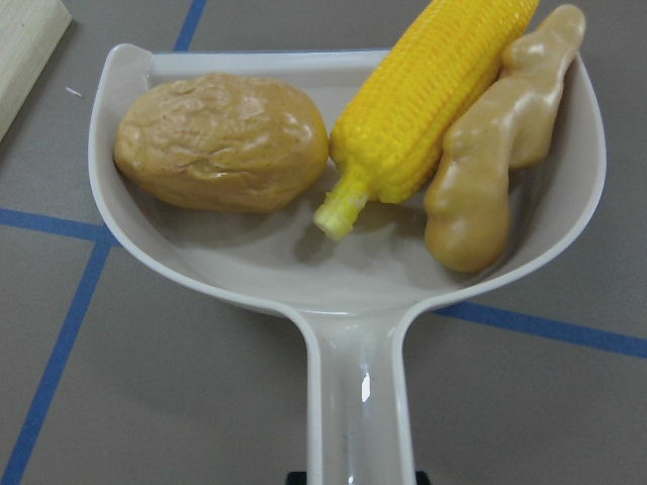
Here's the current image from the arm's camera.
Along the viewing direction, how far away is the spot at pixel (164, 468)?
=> Close to 232 millimetres.
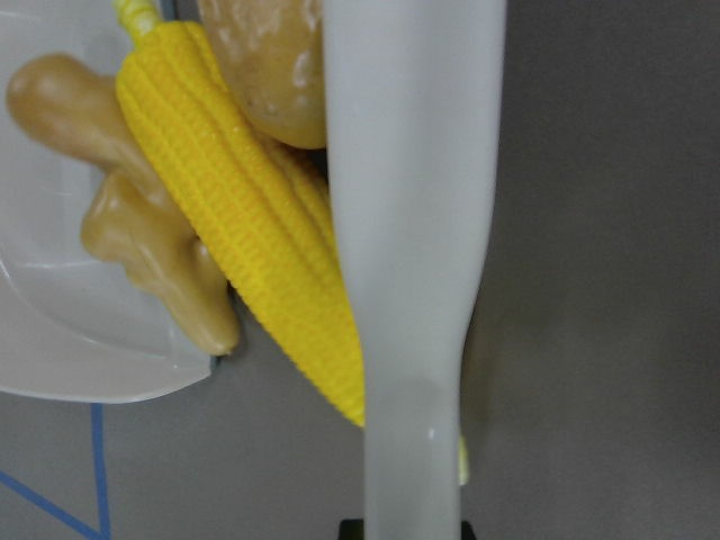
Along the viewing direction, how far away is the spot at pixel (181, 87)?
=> Close to 172 millimetres.
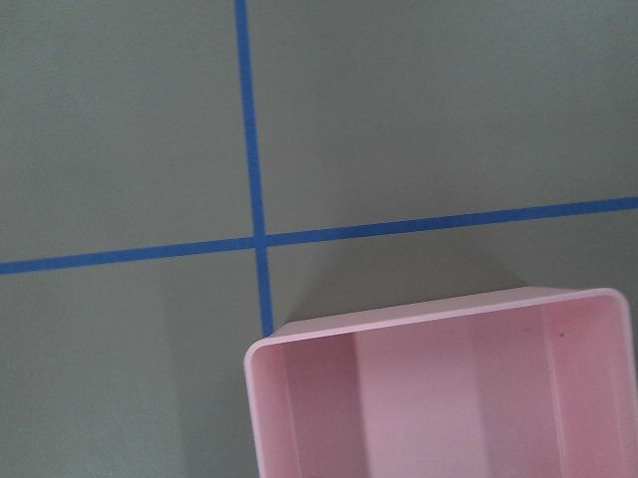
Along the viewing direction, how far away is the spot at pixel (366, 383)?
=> Close to 393 millimetres.
